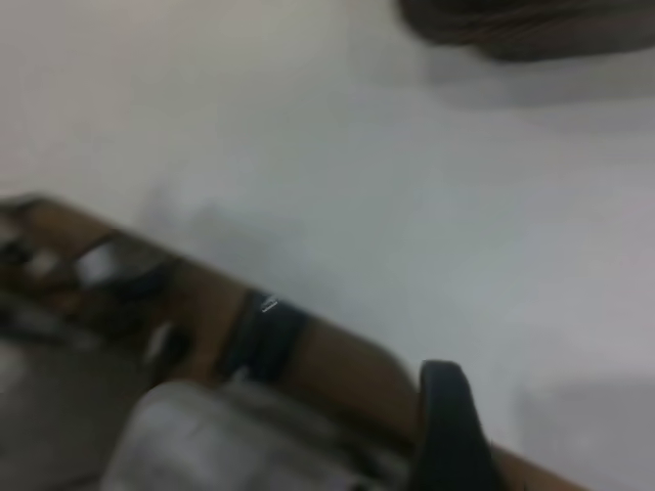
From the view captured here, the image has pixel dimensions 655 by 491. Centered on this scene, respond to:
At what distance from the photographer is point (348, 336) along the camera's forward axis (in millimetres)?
417

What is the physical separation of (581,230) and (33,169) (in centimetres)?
43.6

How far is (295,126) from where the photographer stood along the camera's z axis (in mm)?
462

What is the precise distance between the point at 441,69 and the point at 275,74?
12.6 cm

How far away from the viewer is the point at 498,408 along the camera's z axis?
0.377 m

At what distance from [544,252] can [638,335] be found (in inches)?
2.74

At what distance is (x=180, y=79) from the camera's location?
0.504 meters

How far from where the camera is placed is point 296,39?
1.563 feet

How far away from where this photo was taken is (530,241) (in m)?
0.391

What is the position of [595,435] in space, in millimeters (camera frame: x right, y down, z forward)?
(155, 105, 357)

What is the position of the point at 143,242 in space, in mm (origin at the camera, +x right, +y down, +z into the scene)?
(-137, -6, 480)

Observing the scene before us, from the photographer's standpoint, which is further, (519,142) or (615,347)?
(519,142)

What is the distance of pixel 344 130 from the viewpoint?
448mm

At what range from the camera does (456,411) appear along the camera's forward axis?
0.103 metres

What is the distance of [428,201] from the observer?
1.371 ft

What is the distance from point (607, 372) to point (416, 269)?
0.418 feet

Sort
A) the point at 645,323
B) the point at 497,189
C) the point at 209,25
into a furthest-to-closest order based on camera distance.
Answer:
the point at 209,25
the point at 497,189
the point at 645,323

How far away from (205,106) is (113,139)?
8.5 cm

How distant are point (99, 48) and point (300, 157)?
219mm

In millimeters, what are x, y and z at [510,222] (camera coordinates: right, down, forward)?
(120, -18, 398)

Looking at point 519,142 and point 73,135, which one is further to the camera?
point 73,135

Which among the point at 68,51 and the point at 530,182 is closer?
the point at 530,182

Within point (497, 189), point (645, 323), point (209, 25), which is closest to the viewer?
point (645, 323)
